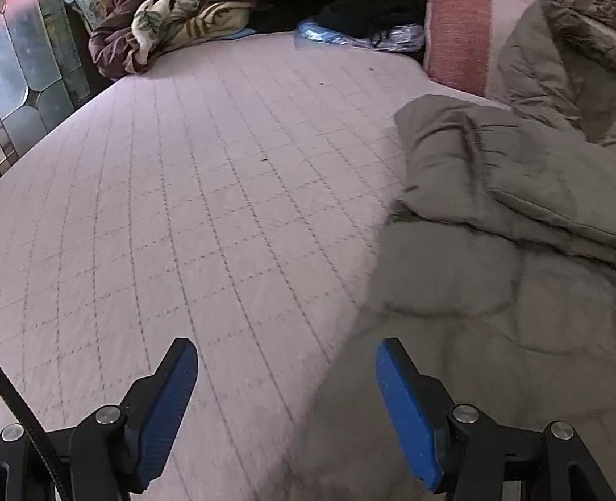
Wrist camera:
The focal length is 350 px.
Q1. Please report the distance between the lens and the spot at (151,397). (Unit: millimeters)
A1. 77

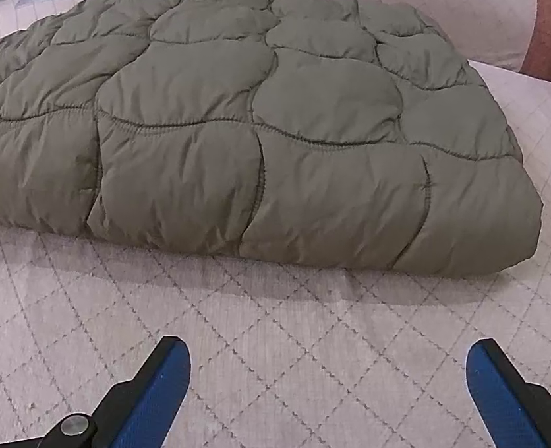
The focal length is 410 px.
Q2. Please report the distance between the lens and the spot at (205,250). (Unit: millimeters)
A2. 252

